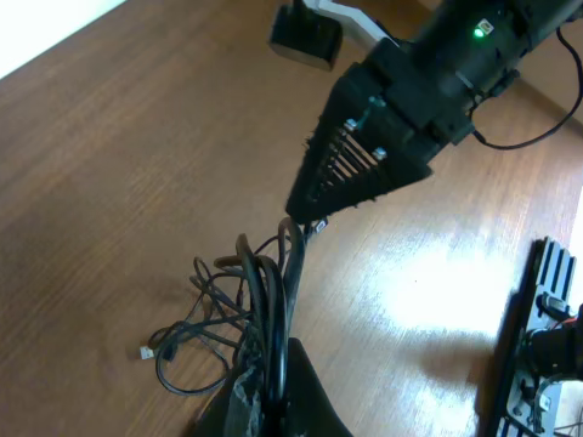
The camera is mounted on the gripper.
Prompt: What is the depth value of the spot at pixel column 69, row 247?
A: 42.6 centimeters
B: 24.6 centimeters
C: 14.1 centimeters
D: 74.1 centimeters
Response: A

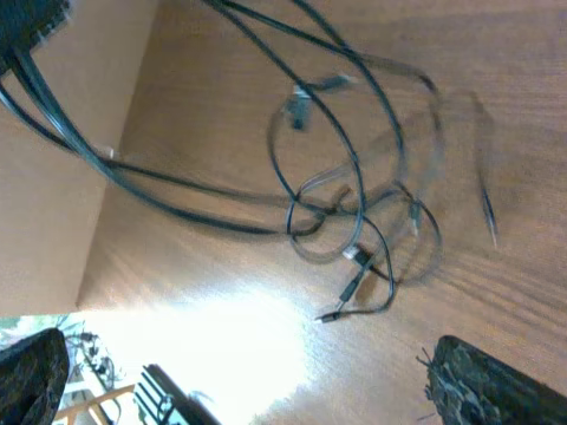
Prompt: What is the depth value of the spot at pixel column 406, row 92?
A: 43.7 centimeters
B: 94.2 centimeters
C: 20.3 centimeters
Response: A

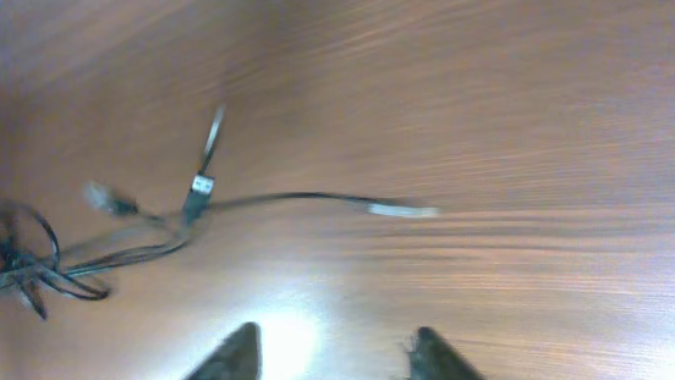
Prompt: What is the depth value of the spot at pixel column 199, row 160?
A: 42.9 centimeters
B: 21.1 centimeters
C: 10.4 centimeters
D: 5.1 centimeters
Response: A

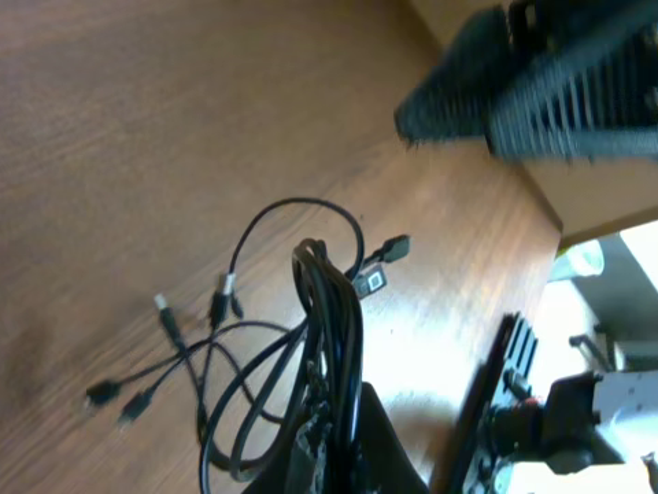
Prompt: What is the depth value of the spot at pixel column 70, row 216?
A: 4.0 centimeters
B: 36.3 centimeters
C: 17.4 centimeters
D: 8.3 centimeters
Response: B

